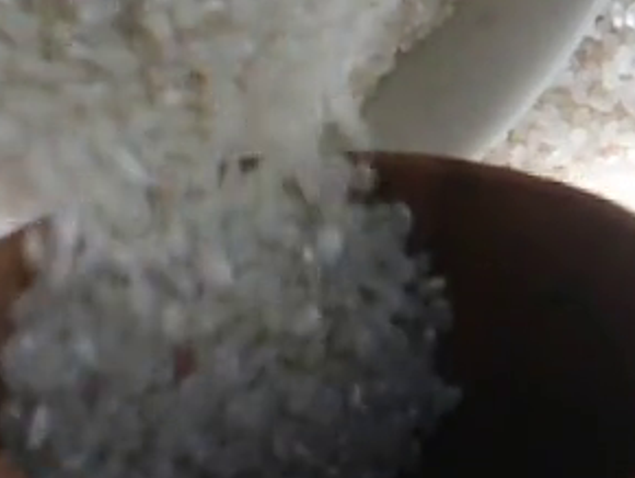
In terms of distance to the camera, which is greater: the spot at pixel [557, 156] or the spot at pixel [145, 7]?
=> The spot at pixel [557, 156].
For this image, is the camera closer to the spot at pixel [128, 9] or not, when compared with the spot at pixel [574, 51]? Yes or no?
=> Yes.
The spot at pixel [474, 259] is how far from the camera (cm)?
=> 12.5 cm.
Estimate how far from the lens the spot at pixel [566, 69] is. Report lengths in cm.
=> 16.4 cm.
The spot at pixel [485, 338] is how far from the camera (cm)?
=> 12.6 cm.
